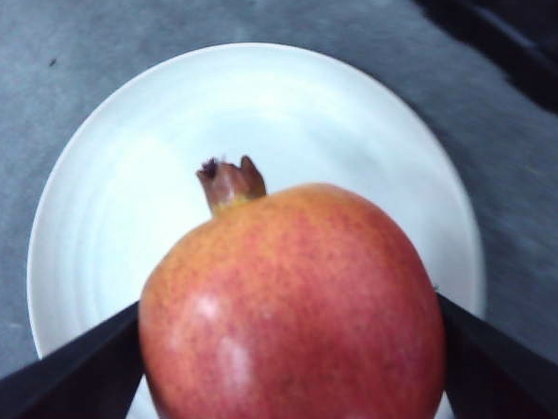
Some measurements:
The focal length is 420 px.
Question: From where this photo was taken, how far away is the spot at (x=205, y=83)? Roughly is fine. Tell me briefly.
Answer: In camera coordinates, the spot at (x=205, y=83) has a depth of 21 centimeters.

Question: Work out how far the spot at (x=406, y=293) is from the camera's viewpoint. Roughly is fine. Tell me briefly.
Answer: From the lens, the spot at (x=406, y=293) is about 9 centimeters away.

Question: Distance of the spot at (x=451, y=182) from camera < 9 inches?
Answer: yes

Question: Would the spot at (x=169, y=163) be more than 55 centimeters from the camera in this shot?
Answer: no

